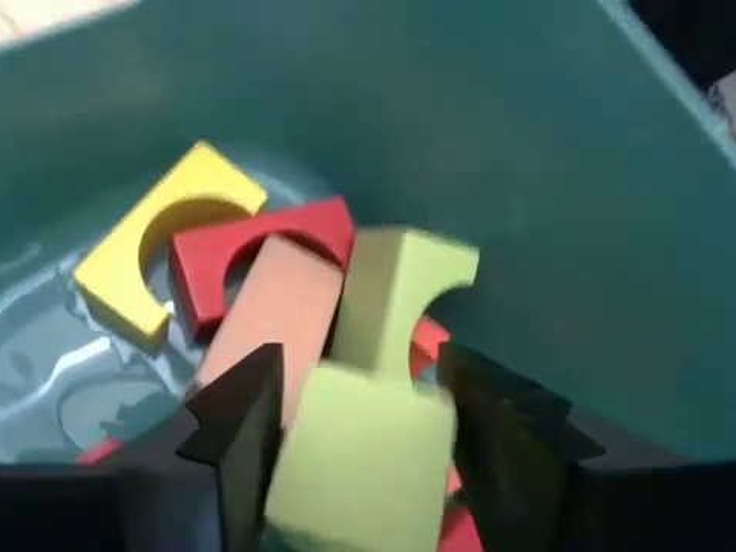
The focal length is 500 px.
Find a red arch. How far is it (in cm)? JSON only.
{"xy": [204, 258], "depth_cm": 15.3}
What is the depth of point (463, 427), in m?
0.089
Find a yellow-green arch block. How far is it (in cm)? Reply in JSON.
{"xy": [379, 353], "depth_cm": 13.7}
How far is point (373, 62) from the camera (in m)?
0.146
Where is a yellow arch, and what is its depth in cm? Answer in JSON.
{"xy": [161, 230], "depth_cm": 16.4}
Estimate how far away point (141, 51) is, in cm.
12.9
